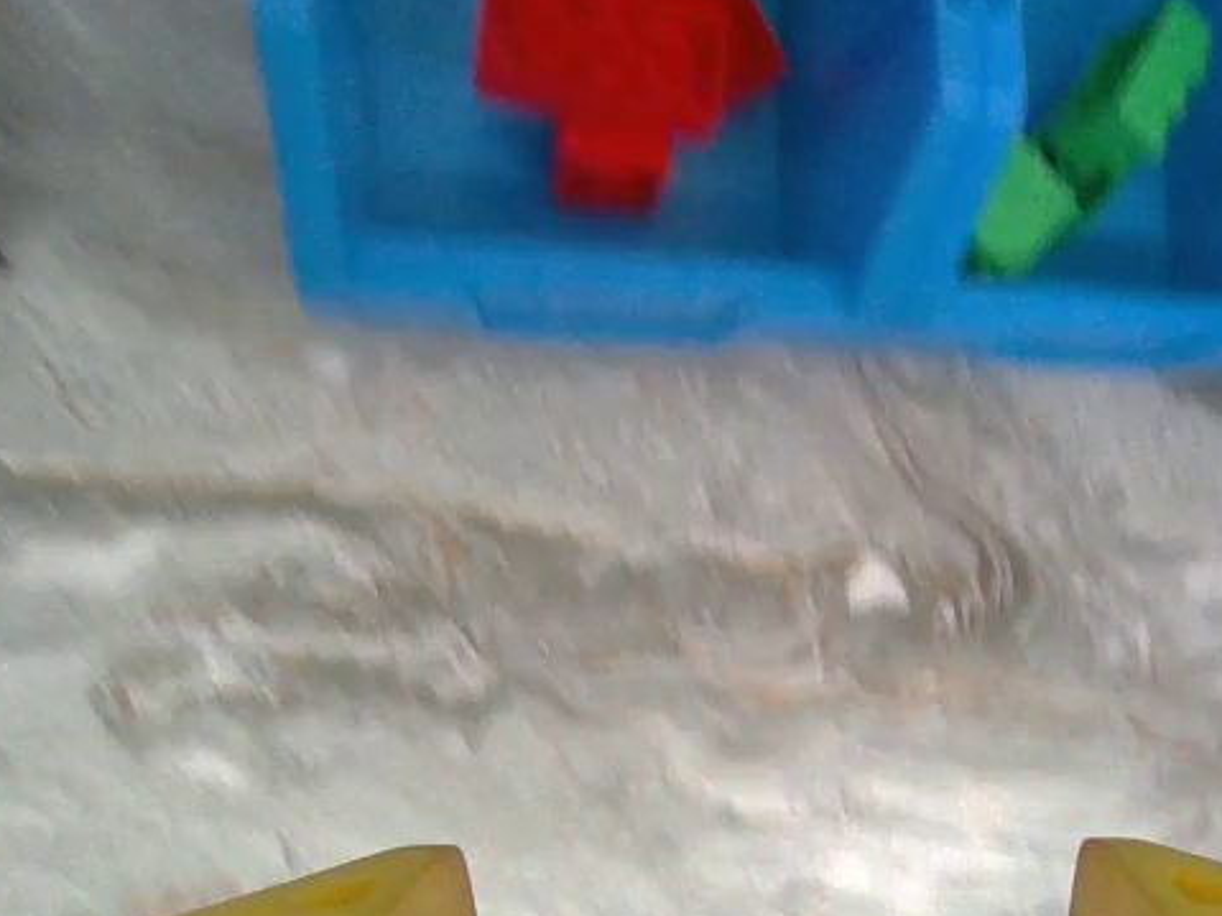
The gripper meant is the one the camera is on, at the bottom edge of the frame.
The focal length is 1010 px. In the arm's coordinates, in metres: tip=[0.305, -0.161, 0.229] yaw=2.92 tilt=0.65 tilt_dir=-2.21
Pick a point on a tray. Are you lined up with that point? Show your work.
Tray: at (590, 292)
Spot straight below the gripper: (553, 739)
Gap right in the image ≈ 0.001 m
Gap up in the image ≈ 0.115 m
Image right, in the arm's axes = (cos(yaw), sin(yaw)) = (cos(2.92), sin(2.92)) = (-0.976, 0.220)
Image up, in the arm's axes = (-sin(yaw), cos(yaw)) = (-0.220, -0.976)
Move = gap right × image right + gap up × image up = 0.001 × (-0.976, 0.220) + 0.115 × (-0.220, -0.976) = (-0.026, -0.112) m
New position = tip + move = (0.305, -0.161) + (-0.026, -0.112) = (0.279, -0.273) m
Length of the move = √((-0.026)² + (-0.112)²) = 0.115 m
Lined up (within 0.02 m)? 0.115 ≥ 0.02, so no
